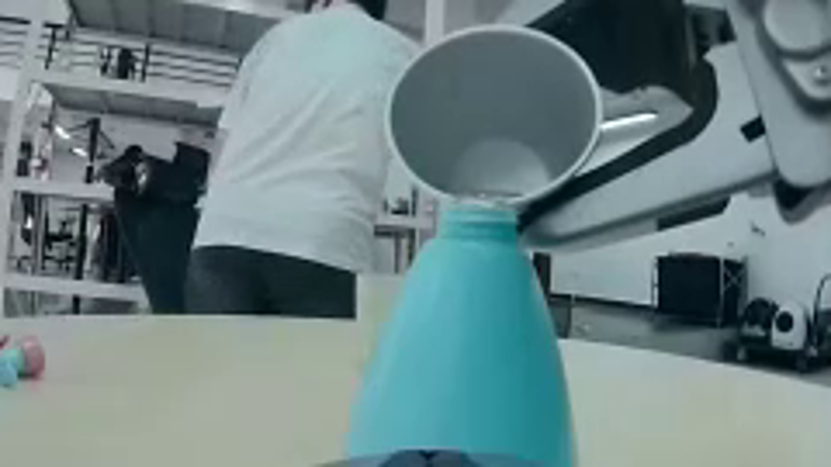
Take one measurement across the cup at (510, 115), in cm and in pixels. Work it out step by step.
Actual span ~ 7.8 cm
Edges: (389, 115), (600, 115)
Apparent span = 600 - 389 = 211 px
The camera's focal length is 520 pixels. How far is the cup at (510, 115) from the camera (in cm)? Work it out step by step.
Distance from the camera = focal length * actual span / apparent span = 520 * 7.8 / 211 = 19.2 cm
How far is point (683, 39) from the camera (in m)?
0.185
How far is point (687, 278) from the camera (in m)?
4.850
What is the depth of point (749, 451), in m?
0.289
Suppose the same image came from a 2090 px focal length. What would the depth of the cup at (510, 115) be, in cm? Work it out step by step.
Distance from the camera = focal length * actual span / apparent span = 2090 * 7.8 / 211 = 77.3 cm
